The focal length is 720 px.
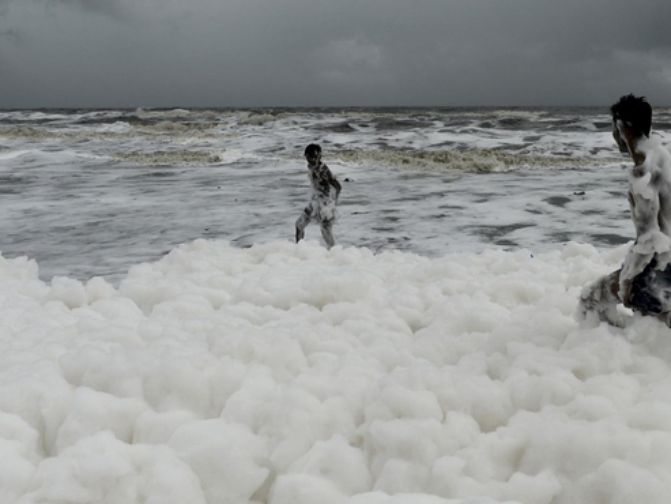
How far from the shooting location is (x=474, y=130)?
2534 cm

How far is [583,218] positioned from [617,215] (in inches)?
20.5

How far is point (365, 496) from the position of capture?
6.69 ft

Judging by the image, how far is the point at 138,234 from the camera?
7.93 metres

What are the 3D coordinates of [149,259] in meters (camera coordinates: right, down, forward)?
(-1.74, 0.07, 6.74)

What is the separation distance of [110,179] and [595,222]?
30.1 ft

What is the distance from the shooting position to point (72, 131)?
33.0 meters

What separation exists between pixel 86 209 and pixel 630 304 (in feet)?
27.2

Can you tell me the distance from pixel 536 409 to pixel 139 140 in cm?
2485

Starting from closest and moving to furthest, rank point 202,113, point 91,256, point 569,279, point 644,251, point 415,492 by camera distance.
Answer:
point 415,492 → point 644,251 → point 569,279 → point 91,256 → point 202,113

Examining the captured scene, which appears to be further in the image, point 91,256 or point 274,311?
point 91,256

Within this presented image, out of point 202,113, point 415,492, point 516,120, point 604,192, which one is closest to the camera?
point 415,492

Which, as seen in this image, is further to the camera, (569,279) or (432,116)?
(432,116)

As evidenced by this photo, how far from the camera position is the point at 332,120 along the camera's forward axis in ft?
111

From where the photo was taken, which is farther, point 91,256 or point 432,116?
point 432,116

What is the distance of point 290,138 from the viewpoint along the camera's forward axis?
23.8 m

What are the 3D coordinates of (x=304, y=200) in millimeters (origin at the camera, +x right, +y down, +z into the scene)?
(-456, -747, 10498)

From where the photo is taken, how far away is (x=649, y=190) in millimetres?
2780

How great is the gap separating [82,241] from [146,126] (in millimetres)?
30103

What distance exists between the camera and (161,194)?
11.4 metres

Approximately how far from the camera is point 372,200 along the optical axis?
10428 mm

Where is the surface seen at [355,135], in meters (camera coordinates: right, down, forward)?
(0.71, -4.02, 24.76)

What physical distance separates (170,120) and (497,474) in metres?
44.9
